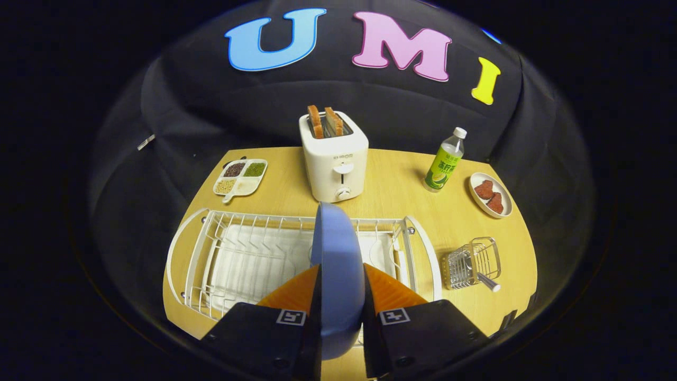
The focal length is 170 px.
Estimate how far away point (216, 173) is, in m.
0.454
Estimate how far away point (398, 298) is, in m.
0.083
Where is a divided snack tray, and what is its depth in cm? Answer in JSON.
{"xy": [245, 186], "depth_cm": 40.2}
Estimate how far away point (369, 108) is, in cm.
49.1
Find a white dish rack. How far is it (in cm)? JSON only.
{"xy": [250, 254], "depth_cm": 29.7}
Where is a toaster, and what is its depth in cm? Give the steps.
Pixel: (335, 152)
Endpoints: (305, 161), (367, 150)
Size in pixels = sqrt((367 - 305)**2 + (161 - 150)**2) = 63 px
Actual size ~ 11.4 cm
Distance = focal length * actual size / size in pixels = 170 * 11.4 / 63 = 30.8 cm
